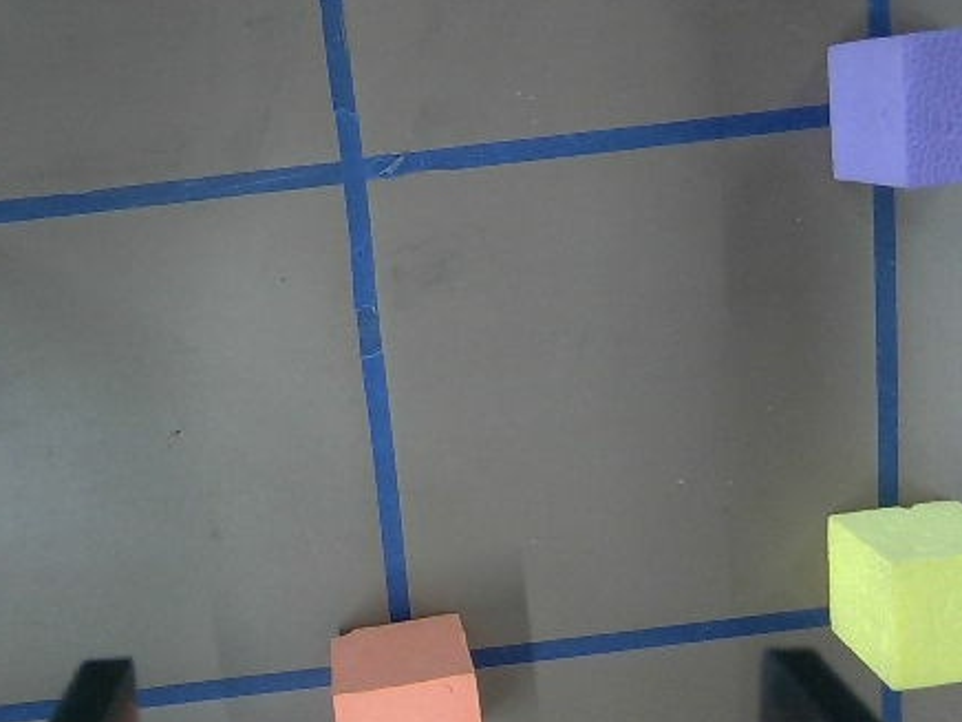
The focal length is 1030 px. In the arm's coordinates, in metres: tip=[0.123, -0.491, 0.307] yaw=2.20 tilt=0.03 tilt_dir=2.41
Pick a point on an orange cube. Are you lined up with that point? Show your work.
Orange cube: pixel (402, 676)
Where the gripper would land: (375, 362)
Gap right in the image ≈ 0.007 m
Gap up in the image ≈ -0.129 m
Image right, in the arm's axes = (cos(yaw), sin(yaw)) = (cos(2.20), sin(2.20)) = (-0.589, 0.808)
Image up, in the arm's axes = (-sin(yaw), cos(yaw)) = (-0.808, -0.589)
Move = gap right × image right + gap up × image up = 0.007 × (-0.589, 0.808) + (-0.129) × (-0.808, -0.589) = (0.100, 0.082) m
Goal = tip + move = (0.123, -0.491) + (0.100, 0.082) = (0.223, -0.409) m
Length of the move = √(0.100² + 0.082²) = 0.129 m
Lined up (within 0.02 m)? 0.129 ≥ 0.02, so no
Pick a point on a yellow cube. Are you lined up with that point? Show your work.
Yellow cube: pixel (927, 581)
Where the gripper would land: (375, 362)
Gap right in the image ≈ 0.231 m
Gap up in the image ≈ -0.091 m
Image right, in the arm's axes = (cos(yaw), sin(yaw)) = (cos(2.20), sin(2.20)) = (-0.589, 0.808)
Image up, in the arm's axes = (-sin(yaw), cos(yaw)) = (-0.808, -0.589)
Move = gap right × image right + gap up × image up = 0.231 × (-0.589, 0.808) + (-0.091) × (-0.808, -0.589) = (-0.063, 0.240) m
Goal = tip + move = (0.123, -0.491) + (-0.063, 0.240) = (0.060, -0.251) m
Length of the move = √((-0.063)² + 0.240²) = 0.248 m
Lined up (within 0.02 m)? 0.248 ≥ 0.02, so no
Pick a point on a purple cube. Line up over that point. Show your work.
Purple cube: pixel (932, 107)
Where the gripper would land: (375, 362)
Gap right in the image ≈ 0.215 m
Gap up in the image ≈ 0.106 m
Image right, in the arm's axes = (cos(yaw), sin(yaw)) = (cos(2.20), sin(2.20)) = (-0.589, 0.808)
Image up, in the arm's axes = (-sin(yaw), cos(yaw)) = (-0.808, -0.589)
Move = gap right × image right + gap up × image up = 0.215 × (-0.589, 0.808) + 0.106 × (-0.808, -0.589) = (-0.212, 0.111) m
Goal = tip + move = (0.123, -0.491) + (-0.212, 0.111) = (-0.089, -0.380) m
Length of the move = √((-0.212)² + 0.111²) = 0.239 m
Lined up to begin with (within 0.02 m)? 0.239 ≥ 0.02, so no
